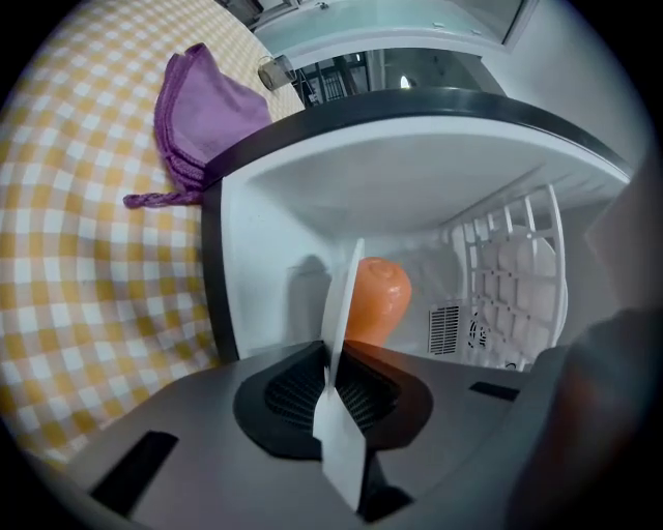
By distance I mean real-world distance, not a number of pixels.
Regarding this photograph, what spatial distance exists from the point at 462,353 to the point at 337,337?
25.5 cm

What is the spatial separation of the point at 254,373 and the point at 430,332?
0.25 meters

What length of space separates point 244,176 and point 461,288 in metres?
0.28

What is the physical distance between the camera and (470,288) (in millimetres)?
188

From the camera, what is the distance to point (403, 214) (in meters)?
0.14

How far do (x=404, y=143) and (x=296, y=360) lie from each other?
116mm

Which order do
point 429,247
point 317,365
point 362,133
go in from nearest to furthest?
1. point 362,133
2. point 317,365
3. point 429,247

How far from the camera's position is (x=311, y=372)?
0.08 m

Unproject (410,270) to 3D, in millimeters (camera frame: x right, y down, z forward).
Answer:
(117, 9, 212)

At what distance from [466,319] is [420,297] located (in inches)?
3.50

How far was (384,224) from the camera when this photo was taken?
0.528 ft

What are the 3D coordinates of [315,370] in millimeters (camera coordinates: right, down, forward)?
(-9, 67, 87)

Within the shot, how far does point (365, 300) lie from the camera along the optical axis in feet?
0.35

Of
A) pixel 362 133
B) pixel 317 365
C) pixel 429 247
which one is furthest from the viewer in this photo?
pixel 429 247

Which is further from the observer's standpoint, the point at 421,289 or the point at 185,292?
the point at 421,289

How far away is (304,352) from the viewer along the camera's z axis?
86 mm

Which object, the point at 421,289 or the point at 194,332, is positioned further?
the point at 421,289

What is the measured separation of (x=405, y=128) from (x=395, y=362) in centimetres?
10.5

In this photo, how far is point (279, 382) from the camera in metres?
0.06

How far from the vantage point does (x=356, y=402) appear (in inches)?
2.84

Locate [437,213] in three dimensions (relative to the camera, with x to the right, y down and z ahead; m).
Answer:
(0.115, -0.055, 0.145)

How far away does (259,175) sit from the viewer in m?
0.06

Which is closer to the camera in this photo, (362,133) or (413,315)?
(362,133)
